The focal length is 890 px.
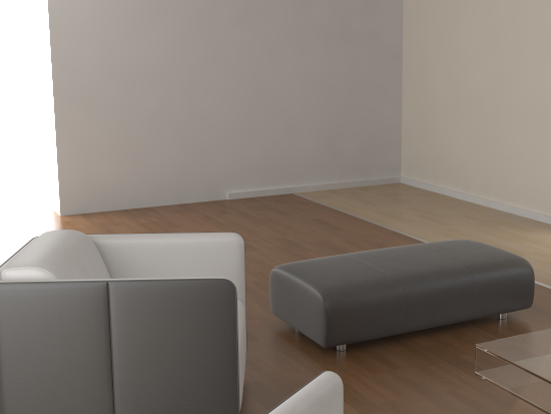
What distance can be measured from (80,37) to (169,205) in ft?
5.35

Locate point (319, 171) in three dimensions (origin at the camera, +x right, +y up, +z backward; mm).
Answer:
(424, 340, -8600)

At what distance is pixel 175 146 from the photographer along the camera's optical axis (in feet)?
26.1

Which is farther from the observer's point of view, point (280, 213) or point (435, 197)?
point (435, 197)

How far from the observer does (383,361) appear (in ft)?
13.8

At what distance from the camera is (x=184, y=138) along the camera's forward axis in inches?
314

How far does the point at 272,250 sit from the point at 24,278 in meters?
3.16

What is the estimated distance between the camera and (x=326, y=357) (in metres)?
4.27

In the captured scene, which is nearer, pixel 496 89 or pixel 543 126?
pixel 543 126

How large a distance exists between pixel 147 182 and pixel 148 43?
121 cm

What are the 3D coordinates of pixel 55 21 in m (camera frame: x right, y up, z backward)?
(-1.78, 1.50, -7.34)

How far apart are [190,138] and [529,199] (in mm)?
3006

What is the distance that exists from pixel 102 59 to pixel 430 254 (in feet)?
12.8

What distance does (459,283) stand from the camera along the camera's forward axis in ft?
14.7

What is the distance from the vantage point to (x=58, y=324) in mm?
3290

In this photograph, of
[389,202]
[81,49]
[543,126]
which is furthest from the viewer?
[389,202]

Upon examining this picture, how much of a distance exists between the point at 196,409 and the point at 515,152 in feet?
15.6

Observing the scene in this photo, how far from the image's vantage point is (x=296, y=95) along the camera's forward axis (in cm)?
835

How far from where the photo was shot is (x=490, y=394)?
12.4 ft

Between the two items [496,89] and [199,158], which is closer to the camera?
[496,89]

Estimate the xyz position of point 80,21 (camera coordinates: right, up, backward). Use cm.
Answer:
(-159, 152, -742)

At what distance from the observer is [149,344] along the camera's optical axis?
3304mm

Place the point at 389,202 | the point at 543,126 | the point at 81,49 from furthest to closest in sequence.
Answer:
the point at 389,202 > the point at 81,49 > the point at 543,126
